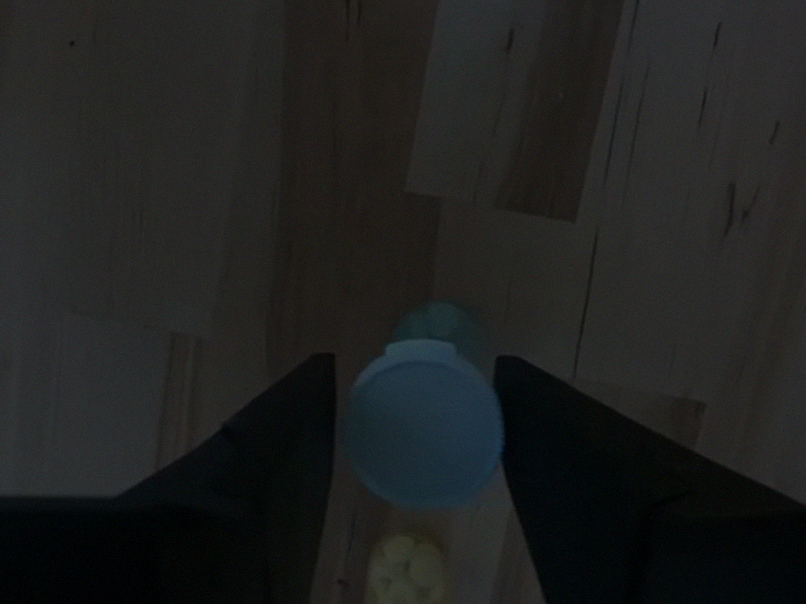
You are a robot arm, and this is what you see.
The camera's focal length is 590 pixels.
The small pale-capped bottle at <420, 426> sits 9 cm from the camera.
